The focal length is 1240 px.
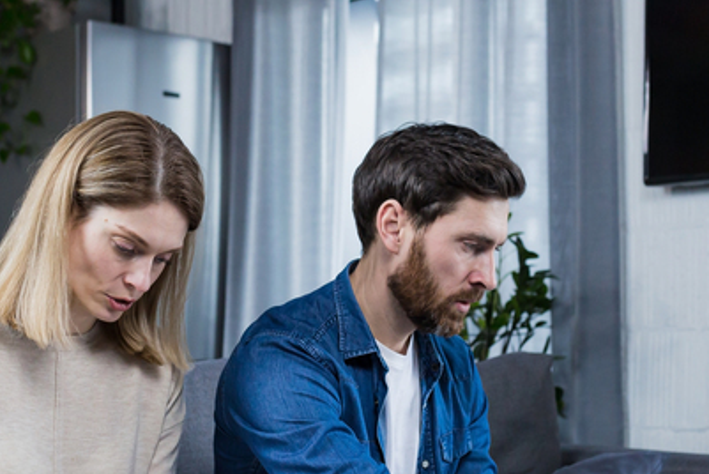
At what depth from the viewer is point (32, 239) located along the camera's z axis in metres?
1.47

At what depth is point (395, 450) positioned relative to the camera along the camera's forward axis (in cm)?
175

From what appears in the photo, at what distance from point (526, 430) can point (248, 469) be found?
0.94 meters

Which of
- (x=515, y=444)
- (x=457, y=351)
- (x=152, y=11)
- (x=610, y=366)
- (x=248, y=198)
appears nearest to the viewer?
(x=457, y=351)

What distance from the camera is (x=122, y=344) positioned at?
1.63 metres

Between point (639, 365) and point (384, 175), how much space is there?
1.54 metres

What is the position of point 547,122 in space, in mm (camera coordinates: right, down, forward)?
(489, -288, 3167)

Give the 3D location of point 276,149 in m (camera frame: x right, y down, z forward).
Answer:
(-0.24, -0.27, 3.92)

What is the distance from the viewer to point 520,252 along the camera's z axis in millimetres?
3054

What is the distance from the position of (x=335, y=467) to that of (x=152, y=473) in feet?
1.01

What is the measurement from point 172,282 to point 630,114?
180 centimetres

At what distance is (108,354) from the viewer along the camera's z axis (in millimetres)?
1608

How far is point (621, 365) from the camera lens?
302 centimetres

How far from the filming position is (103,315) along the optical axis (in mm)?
1523

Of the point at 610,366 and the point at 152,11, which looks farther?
the point at 152,11

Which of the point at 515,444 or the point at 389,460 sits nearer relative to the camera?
the point at 389,460

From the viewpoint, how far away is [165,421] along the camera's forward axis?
1.68 m

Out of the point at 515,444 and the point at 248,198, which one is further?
the point at 248,198

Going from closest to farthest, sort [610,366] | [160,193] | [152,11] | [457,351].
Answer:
[160,193], [457,351], [610,366], [152,11]

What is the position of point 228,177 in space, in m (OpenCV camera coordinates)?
(-0.43, -0.20, 4.30)

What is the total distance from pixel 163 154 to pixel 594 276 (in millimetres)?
1731

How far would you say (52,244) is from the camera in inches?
57.9

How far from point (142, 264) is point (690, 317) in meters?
1.80
